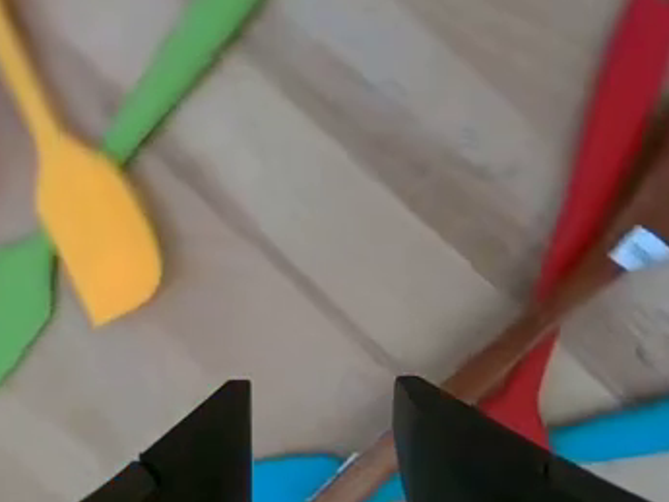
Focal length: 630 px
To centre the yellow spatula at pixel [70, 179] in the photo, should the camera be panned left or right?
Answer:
Left.
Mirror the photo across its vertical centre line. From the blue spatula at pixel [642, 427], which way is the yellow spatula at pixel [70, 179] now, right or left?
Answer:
Right.
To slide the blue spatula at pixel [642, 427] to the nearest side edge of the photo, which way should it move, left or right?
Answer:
Right.
